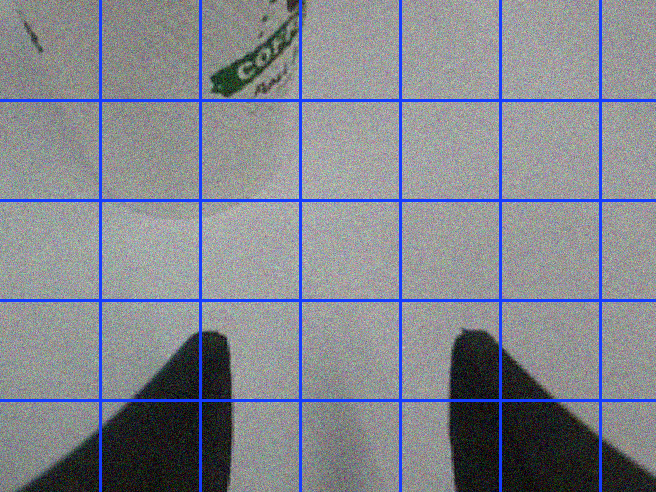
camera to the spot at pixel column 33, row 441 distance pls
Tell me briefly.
I'd estimate 0.168 m.
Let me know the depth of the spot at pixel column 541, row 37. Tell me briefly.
Close to 0.257 m.
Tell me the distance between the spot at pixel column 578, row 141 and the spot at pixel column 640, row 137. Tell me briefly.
My estimate is 0.021 m.
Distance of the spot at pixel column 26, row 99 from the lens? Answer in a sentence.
The spot at pixel column 26, row 99 sits about 0.226 m away.
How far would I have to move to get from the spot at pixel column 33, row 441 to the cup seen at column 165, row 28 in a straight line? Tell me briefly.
Roughly 0.098 m in a straight line.
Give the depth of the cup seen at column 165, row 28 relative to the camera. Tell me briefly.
Depth: 0.136 m.
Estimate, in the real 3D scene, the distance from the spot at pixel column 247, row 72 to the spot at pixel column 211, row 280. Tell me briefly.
roughly 0.061 m
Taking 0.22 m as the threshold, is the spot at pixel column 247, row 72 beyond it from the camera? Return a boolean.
False
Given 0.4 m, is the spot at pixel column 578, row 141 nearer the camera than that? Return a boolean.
True
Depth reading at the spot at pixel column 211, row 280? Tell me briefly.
Roughly 0.194 m from the viewpoint.
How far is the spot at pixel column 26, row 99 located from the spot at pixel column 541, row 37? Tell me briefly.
That's roughly 0.177 m.
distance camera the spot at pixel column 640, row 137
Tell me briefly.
Depth: 0.232 m.
